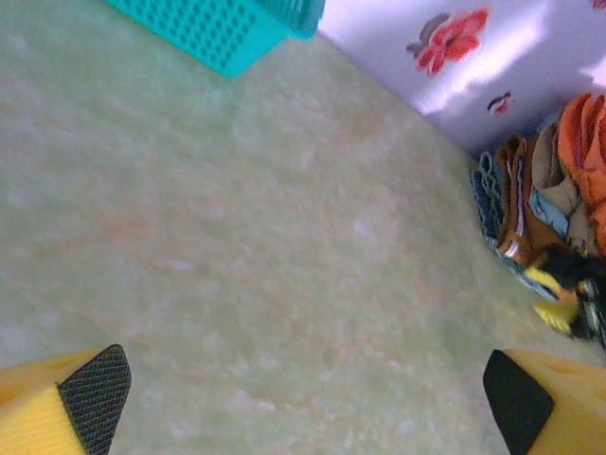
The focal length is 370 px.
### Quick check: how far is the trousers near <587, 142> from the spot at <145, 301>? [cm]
61.1

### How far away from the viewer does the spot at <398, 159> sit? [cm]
54.0

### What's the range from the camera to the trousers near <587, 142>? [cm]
52.9

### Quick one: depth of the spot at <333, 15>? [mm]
543

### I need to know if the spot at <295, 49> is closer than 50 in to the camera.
Yes.

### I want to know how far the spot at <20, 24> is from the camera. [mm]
285

